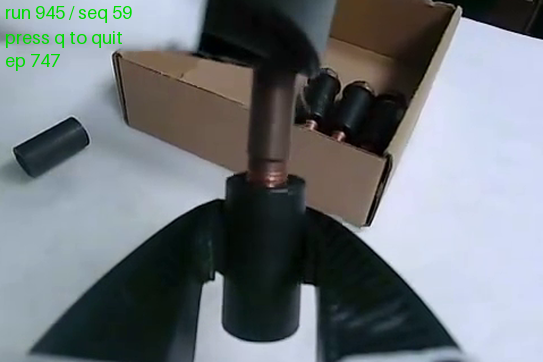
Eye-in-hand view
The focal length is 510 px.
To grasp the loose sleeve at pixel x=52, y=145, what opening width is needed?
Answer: 19 millimeters
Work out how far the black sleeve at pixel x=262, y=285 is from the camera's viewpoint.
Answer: 125 millimeters
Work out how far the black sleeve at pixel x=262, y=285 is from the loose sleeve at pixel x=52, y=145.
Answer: 187 millimeters
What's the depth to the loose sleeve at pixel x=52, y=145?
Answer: 269 millimeters
